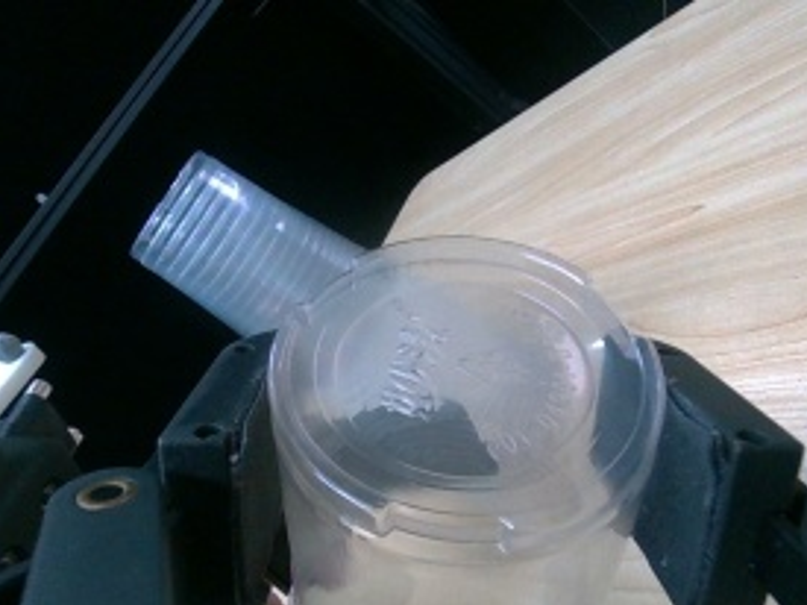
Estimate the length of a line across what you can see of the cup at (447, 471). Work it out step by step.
Actual size ≈ 4.7 cm
Edges: (283, 471), (650, 471)
Apparent size = 650 - 283 = 367 px
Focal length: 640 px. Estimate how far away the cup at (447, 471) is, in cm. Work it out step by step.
Distance from the camera = focal length · actual size / apparent size = 640 · 4.7 / 367 = 8.2 cm
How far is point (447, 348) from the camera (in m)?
0.09
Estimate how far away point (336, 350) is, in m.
0.09
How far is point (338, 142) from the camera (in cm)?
139.0
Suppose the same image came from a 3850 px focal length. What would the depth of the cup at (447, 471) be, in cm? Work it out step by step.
Distance from the camera = focal length · actual size / apparent size = 3850 · 4.7 / 367 = 49.3 cm
